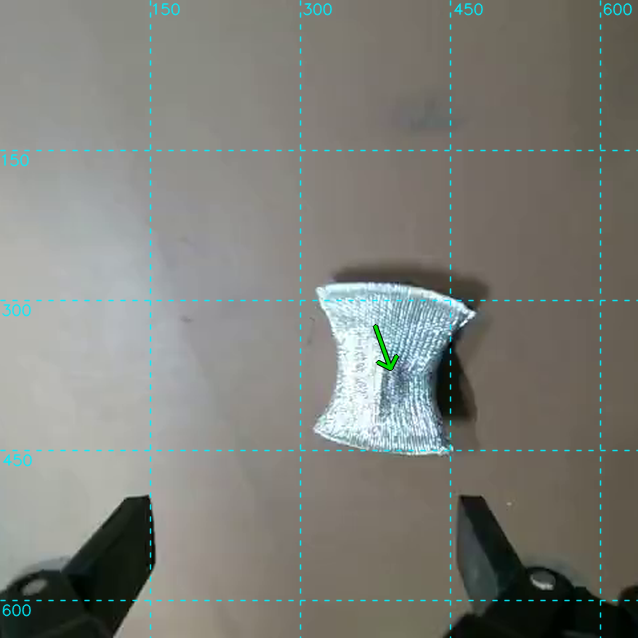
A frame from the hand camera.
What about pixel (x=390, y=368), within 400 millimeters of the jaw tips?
Yes.

